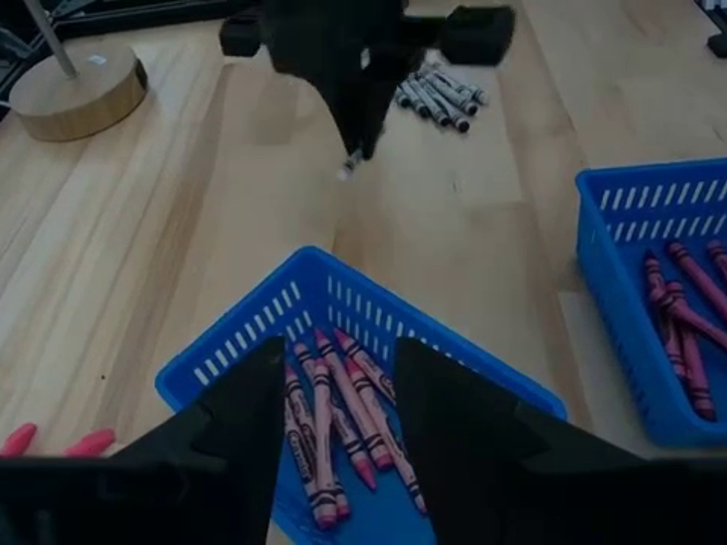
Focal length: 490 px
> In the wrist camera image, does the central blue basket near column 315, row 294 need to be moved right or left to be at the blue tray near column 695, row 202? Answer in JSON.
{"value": "right"}
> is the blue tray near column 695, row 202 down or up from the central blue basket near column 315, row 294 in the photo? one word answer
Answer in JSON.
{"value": "up"}
